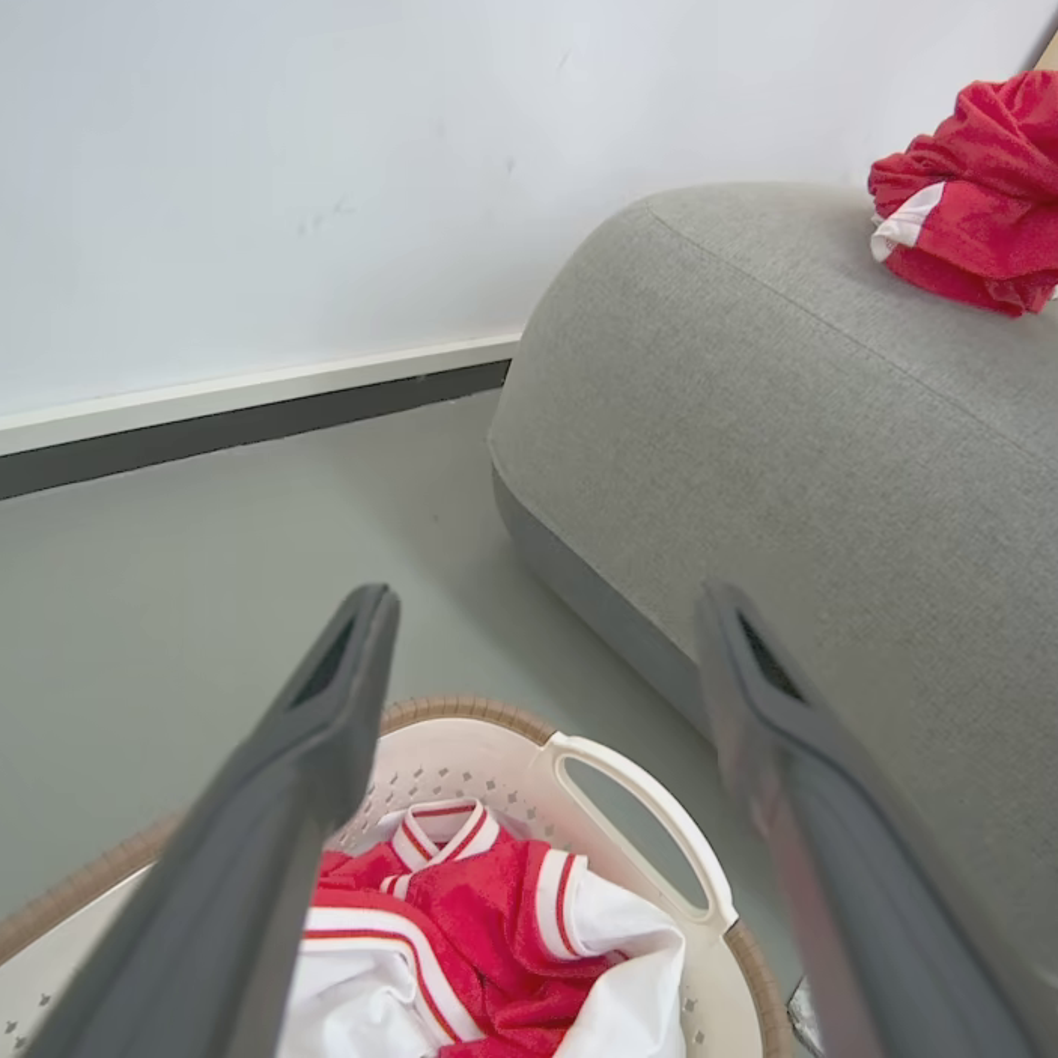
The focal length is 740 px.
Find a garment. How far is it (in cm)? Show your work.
Position in the image: (983, 190)
Opposite edges: (982, 83), (1029, 311)
Span in pixels = sqrt((1029 - 982)^2 + (311 - 83)^2) = 233 px
Physical span ≈ 12.5 cm
Depth = focal length * physical span / span in pixels = 740 * 12.5 / 233 = 39.7 cm
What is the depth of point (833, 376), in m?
0.40
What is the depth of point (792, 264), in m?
0.43
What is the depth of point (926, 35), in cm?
103.2
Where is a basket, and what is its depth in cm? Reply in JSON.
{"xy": [461, 747], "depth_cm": 37.5}
